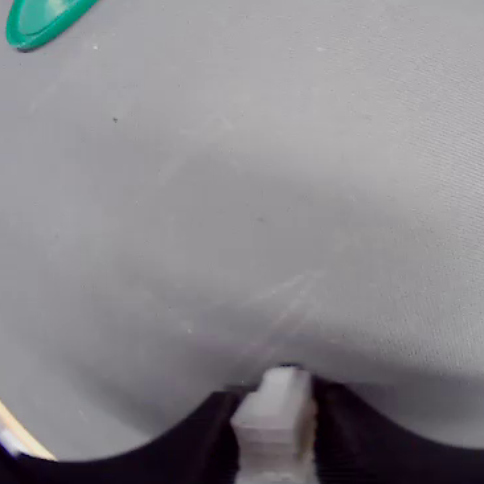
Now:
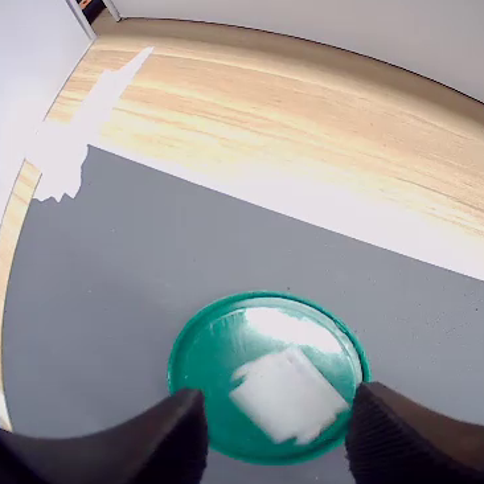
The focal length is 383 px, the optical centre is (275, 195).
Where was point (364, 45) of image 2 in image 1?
out of view
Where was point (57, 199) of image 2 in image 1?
out of view
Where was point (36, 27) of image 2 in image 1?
out of view
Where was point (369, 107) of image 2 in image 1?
out of view
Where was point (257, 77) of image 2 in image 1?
out of view
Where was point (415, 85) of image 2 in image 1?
out of view
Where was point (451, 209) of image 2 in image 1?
out of view
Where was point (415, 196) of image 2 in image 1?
out of view
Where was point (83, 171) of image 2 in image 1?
out of view
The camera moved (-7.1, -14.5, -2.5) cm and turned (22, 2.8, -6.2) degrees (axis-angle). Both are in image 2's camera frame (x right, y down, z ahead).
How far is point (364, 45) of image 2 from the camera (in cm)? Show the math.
Same point in image 1: out of view, so can't triangulate
Estimated depth ≈ 17.8 cm
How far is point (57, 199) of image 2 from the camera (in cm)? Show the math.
Same point in image 1: out of view, so can't triangulate
Estimated depth ≈ 18.5 cm
